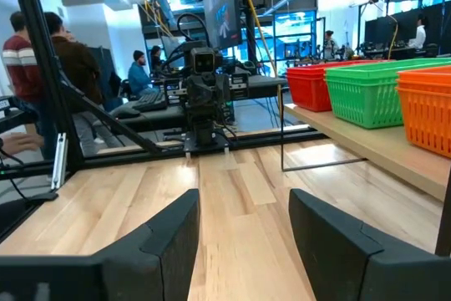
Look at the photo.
measured fingertip distance to the orange basket at (x=444, y=92) ... 0.20m
gripper-frame in-plane TCP move to the red basket at (x=306, y=84) ... right 0.13m, up 0.01m
horizontal and vertical fingertip correction for the green basket at (x=361, y=84) ... right 0.15m, up 0.02m
